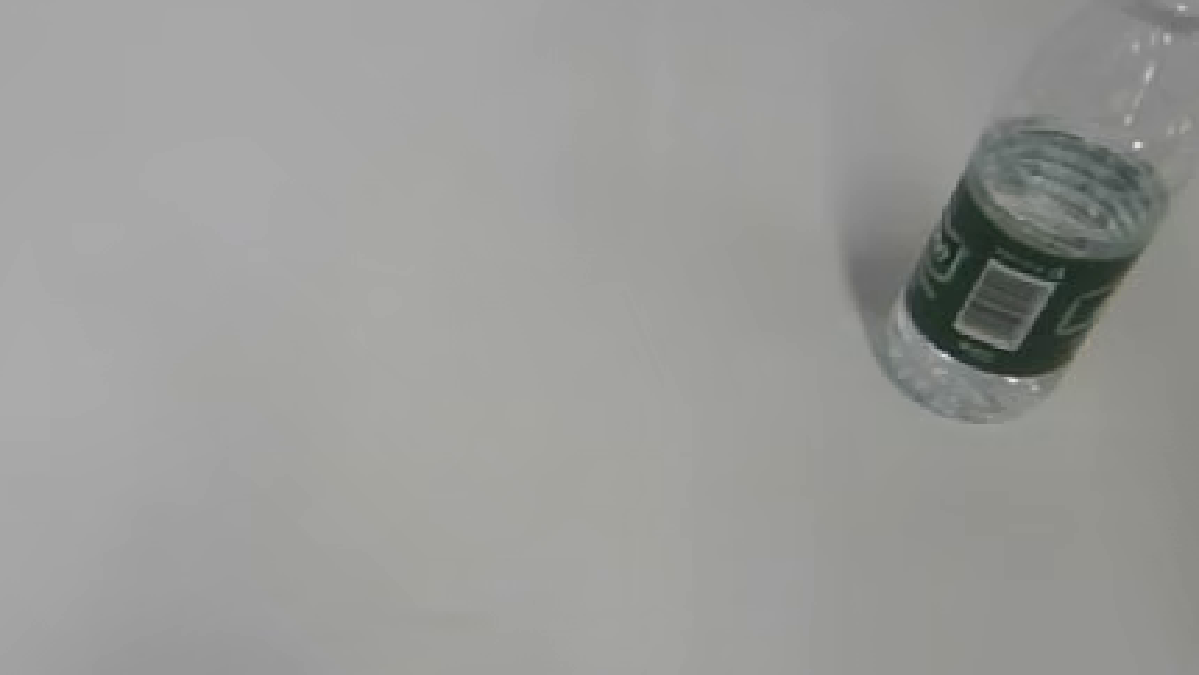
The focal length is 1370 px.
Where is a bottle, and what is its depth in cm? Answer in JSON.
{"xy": [1088, 146], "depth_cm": 39.6}
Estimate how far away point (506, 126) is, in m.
0.571
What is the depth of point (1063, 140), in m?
0.400
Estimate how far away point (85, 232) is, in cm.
51.4
